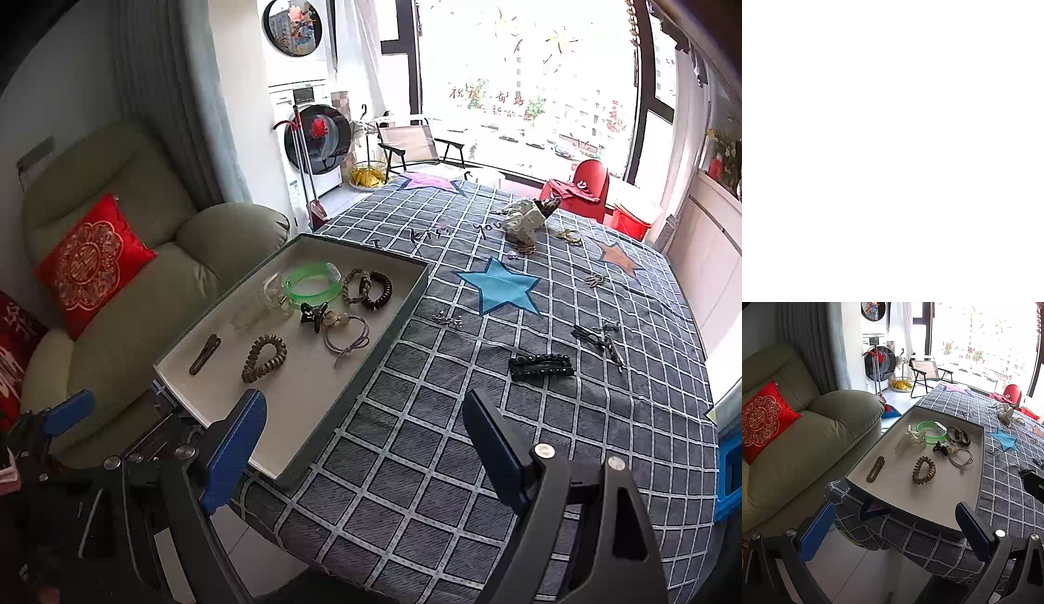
Query: What's the range from the camera to the brown snap hair clip located at [204, 355]?
A) 0.068 m B) 0.145 m C) 0.307 m
Result: C)
Query: I'd like the distance from the camera to pixel [464, 251].
A) 0.776 m B) 0.416 m
Result: B)
Query: What's the distance from my viewpoint to pixel [555, 441]?
A) 0.614 m B) 0.118 m C) 0.204 m D) 0.354 m
Result: C)
Query: Estimate the distance from the camera to the black beaded barrette located at [542, 365].
A) 0.139 m B) 0.258 m C) 0.040 m D) 0.075 m
Result: B)
